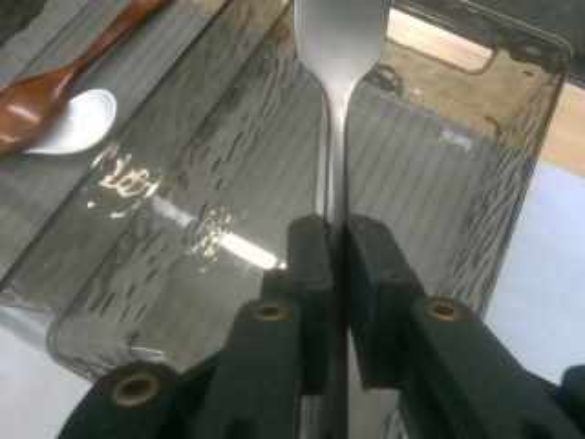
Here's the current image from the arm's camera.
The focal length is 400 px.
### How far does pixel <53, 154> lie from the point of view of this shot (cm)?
25.6 cm.

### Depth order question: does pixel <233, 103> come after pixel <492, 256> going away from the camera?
Yes.

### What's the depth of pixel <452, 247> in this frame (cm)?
25.0 cm.

